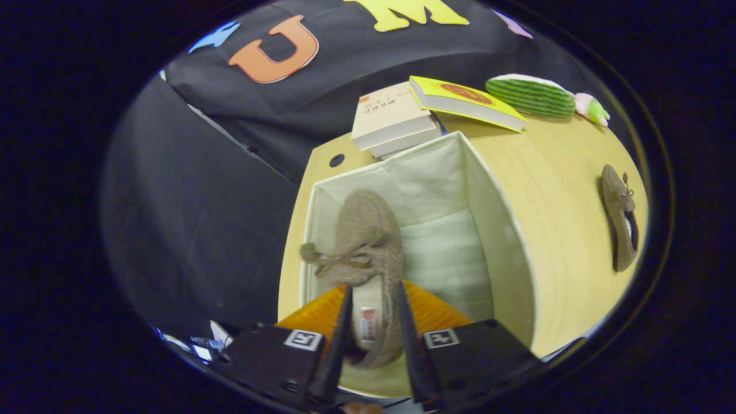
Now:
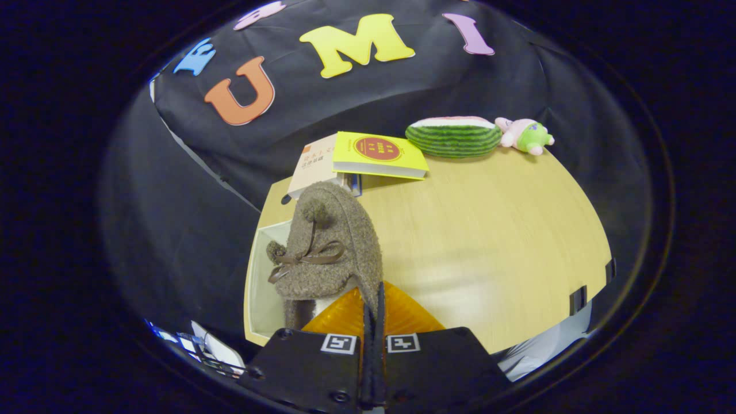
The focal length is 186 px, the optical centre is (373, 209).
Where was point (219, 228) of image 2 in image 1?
[246, 207]
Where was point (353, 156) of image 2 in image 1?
[448, 94]
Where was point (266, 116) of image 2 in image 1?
[308, 69]
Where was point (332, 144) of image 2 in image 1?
[404, 88]
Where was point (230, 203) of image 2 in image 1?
[259, 178]
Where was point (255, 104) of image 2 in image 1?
[294, 58]
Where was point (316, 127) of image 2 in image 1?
[370, 80]
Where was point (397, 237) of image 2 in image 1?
[518, 195]
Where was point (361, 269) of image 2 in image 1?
moved
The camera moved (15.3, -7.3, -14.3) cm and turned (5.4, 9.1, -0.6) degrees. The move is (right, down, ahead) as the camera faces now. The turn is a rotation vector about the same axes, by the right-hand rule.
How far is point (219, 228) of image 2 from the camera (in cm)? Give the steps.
Same point in image 1: (246, 207)
Lens distortion: too large to triangulate
Estimated depth ≈ 73.5 cm
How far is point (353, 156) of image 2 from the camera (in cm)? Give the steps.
Same point in image 1: (448, 94)
Lens distortion: too large to triangulate
Estimated depth ≈ 45.1 cm
